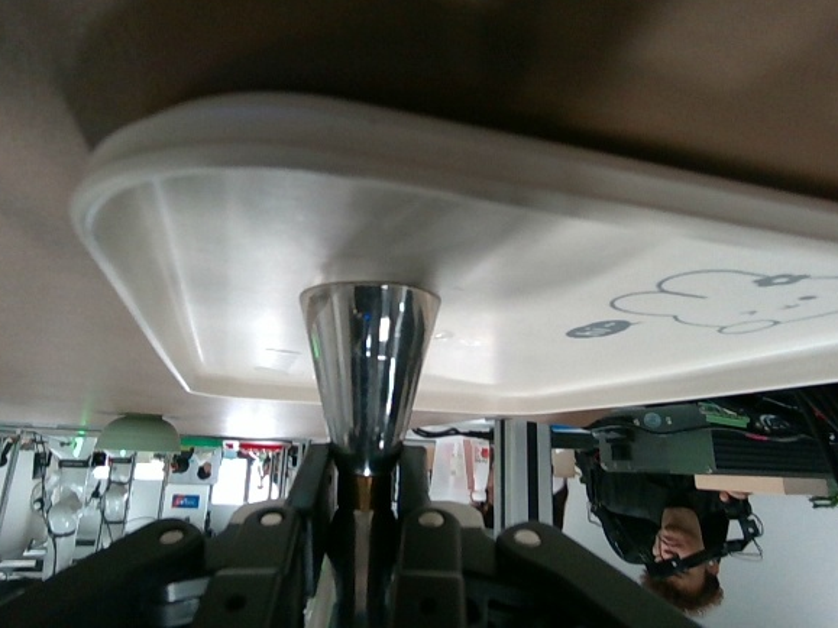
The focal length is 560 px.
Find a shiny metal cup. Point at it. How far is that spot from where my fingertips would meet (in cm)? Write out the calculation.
Where the fingertips would meet: pixel (364, 498), depth ≈ 16.4 cm
Shiny metal cup: pixel (371, 330), depth ≈ 14.3 cm
Forward = object depth − fingertip depth = 14.3 − 16.4 = -2.1 cm
Right of the fingertips ≈ 0.3 cm
Down from the fingertips ≈ -5.1 cm
Straight-line distance = √(forward² + right² + down²) = √((-2.1)² + 0.3² + (-5.1)²) = 5.5 cm
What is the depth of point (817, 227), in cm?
9.6
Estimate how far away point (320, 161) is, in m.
0.075
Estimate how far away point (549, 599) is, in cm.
9.9
